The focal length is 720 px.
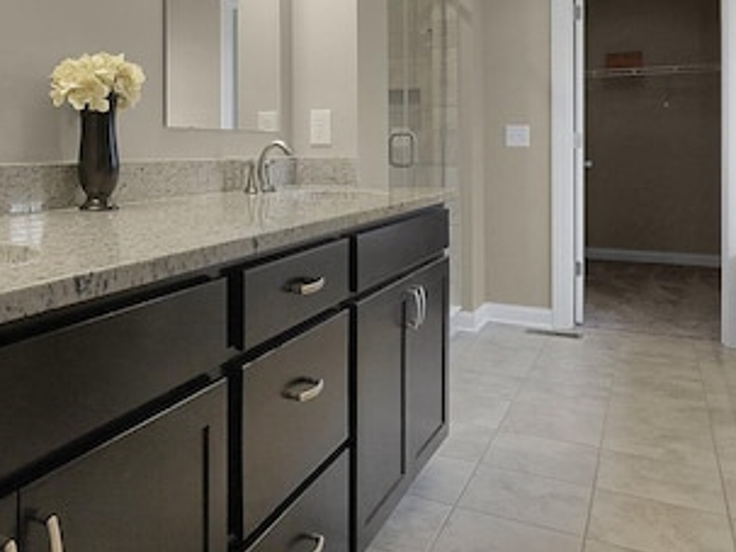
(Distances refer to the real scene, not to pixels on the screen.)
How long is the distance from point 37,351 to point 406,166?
2983 mm

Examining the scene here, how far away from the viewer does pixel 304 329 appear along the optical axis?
4.37ft

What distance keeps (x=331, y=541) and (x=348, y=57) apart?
64.5 inches

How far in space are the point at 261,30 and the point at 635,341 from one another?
277 cm

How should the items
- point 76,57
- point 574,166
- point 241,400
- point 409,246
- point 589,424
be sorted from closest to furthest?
1. point 241,400
2. point 76,57
3. point 409,246
4. point 589,424
5. point 574,166

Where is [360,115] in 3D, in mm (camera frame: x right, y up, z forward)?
(-33, 582, 2599)

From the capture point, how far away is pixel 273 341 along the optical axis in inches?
47.7

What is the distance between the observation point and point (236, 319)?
1.08 meters

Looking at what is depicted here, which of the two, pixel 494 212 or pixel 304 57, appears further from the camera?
pixel 494 212

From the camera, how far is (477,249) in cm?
451

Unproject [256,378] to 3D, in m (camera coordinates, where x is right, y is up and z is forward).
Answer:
(-0.18, -0.16, 1.15)

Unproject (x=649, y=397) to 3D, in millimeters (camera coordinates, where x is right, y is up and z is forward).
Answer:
(1090, -463, 3324)

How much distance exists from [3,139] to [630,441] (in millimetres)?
2337

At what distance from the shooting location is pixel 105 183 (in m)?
1.45

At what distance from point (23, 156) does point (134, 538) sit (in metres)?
0.90

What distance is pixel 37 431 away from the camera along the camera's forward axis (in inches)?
26.6

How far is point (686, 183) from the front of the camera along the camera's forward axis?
6.84 metres

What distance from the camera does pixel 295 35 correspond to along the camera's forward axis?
256cm

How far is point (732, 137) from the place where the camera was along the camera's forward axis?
409 cm

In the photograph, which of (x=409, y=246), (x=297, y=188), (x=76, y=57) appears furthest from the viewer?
(x=297, y=188)

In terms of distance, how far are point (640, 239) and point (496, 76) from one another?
320cm

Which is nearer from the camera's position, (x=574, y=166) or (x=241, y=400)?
(x=241, y=400)

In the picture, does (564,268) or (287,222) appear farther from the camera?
(564,268)
